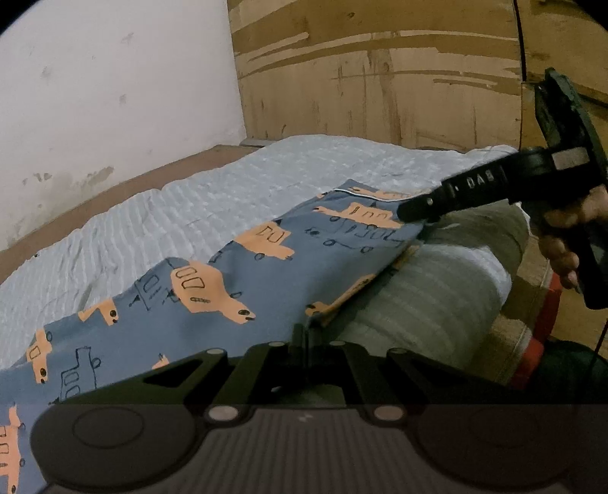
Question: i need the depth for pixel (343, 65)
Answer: Approximately 74.3cm

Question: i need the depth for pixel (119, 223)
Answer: Approximately 41.3cm

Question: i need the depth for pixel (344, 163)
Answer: Approximately 50.7cm

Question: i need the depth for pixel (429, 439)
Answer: Approximately 4.7cm

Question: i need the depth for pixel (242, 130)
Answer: Approximately 140.0cm

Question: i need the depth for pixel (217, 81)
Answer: Approximately 119.2cm

